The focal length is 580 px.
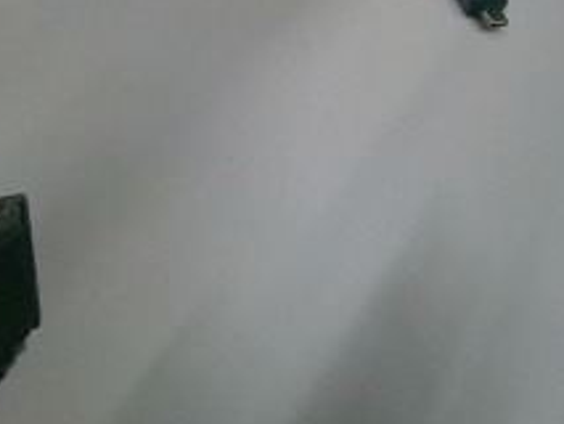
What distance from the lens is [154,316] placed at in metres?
0.140

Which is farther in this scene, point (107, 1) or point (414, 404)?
point (107, 1)

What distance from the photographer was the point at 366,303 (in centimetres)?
14.9

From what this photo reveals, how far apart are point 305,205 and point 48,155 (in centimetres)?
7.3

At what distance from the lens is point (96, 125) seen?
16.4cm

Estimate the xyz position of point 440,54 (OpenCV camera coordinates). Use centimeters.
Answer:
(5.5, -5.5, 19.8)

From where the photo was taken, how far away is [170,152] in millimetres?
164

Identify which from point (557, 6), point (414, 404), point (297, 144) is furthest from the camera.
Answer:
point (557, 6)

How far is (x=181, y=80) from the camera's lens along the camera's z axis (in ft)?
0.582

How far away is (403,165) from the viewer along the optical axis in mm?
172

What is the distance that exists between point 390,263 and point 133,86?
93mm

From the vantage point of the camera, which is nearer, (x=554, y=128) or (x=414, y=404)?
(x=414, y=404)

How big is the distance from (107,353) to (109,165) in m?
0.053

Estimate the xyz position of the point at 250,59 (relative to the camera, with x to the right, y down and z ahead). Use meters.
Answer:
(-0.011, -0.050, 0.185)

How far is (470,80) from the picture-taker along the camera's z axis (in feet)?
0.635

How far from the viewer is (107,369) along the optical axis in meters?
0.132

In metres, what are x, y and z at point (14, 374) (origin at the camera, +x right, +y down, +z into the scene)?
(-0.060, 0.036, 0.128)

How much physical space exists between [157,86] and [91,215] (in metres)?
0.048

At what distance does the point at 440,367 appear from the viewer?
144 mm

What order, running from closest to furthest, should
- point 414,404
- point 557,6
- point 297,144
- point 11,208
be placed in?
point 11,208, point 414,404, point 297,144, point 557,6

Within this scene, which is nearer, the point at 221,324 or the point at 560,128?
the point at 221,324

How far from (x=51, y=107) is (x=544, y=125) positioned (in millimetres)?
155

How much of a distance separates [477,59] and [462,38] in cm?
1.1
